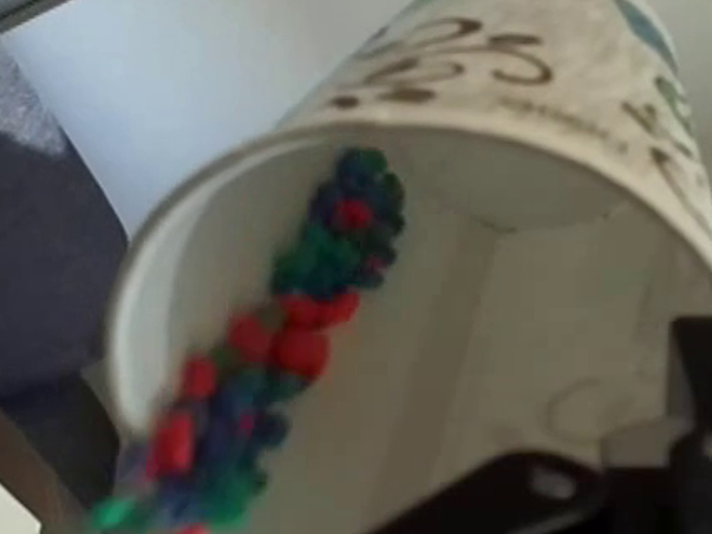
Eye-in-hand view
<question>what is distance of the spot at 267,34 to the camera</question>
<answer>The distance from the camera to the spot at 267,34 is 165.6cm.</answer>
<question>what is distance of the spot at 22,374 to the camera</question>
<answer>The distance from the camera to the spot at 22,374 is 141.7cm.</answer>
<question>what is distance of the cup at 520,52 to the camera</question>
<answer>The distance from the camera to the cup at 520,52 is 15.9cm.</answer>
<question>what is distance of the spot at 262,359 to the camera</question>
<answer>The distance from the camera to the spot at 262,359 is 18.4cm.</answer>
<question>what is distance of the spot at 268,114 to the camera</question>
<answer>The distance from the camera to the spot at 268,114 is 170.8cm.</answer>
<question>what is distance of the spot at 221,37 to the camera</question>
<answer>The distance from the camera to the spot at 221,37 is 165.3cm.</answer>
